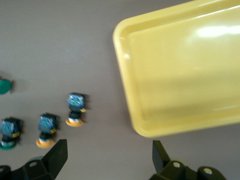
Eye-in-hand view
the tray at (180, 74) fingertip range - 25 centimetres
